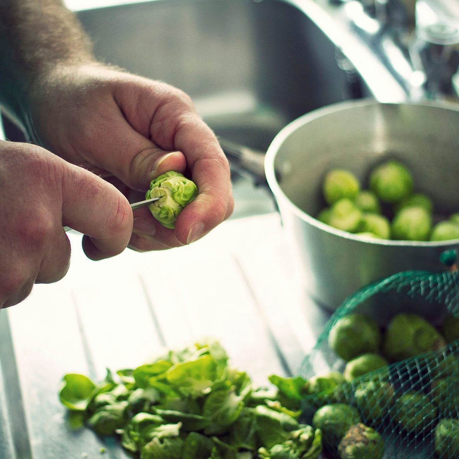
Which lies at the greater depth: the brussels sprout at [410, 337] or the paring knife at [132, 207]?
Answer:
the brussels sprout
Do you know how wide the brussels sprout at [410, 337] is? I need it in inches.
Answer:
1.4 inches
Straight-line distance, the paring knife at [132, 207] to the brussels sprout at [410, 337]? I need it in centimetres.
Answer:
20.8 centimetres
